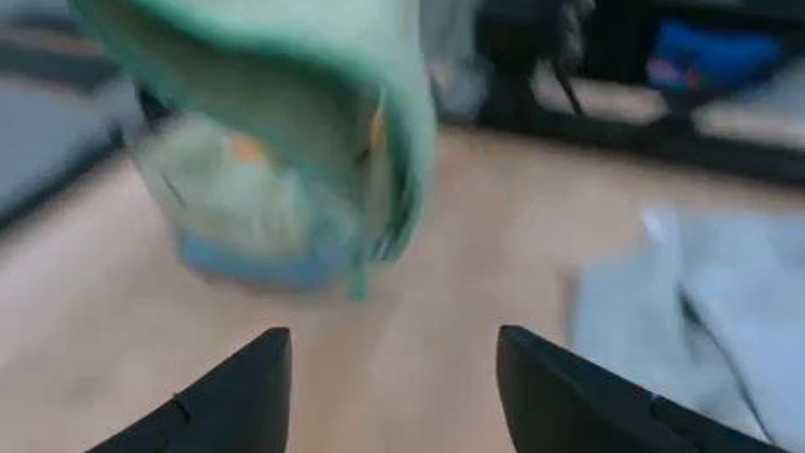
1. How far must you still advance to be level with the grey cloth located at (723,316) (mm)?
243 mm ahead.
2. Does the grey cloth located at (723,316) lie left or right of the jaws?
It's right for the grey cloth located at (723,316).
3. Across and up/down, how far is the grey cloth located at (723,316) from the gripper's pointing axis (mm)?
The gripper should go 244 mm right and 109 mm down.
